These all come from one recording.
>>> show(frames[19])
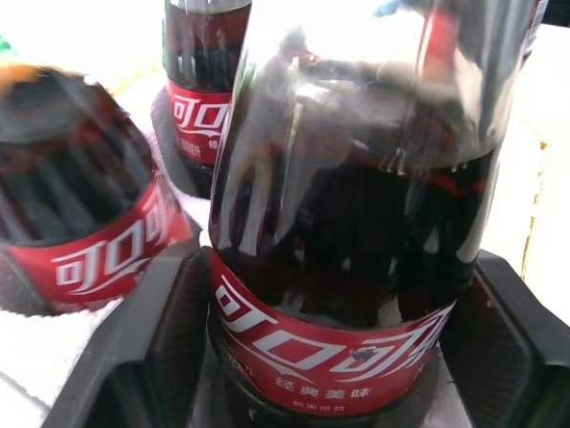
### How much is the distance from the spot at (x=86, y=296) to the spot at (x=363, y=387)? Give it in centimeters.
7.2

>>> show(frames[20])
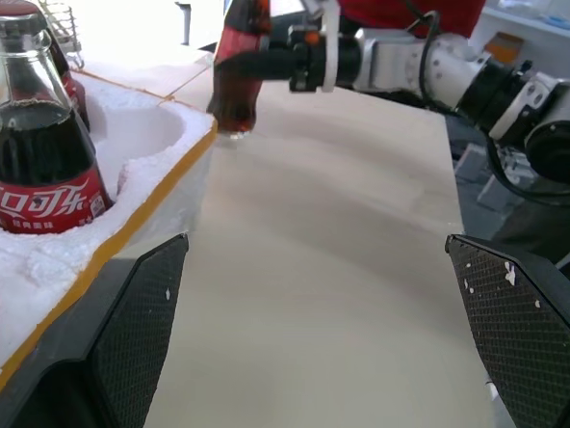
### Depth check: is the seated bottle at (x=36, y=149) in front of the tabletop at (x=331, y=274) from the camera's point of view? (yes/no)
Yes

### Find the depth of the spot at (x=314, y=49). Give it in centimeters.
35.3

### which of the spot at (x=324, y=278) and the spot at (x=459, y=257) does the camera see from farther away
spot at (x=324, y=278)

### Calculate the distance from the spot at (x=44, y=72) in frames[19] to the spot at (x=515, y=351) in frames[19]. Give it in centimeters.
10.4

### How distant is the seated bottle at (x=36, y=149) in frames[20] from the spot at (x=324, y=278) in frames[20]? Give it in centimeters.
22.1

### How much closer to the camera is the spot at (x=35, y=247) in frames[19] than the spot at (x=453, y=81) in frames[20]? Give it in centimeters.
26.8

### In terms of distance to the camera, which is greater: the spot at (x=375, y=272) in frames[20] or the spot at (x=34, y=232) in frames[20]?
spot at (x=375, y=272) in frames[20]

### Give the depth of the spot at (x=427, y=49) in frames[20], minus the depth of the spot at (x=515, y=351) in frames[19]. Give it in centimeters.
29.5

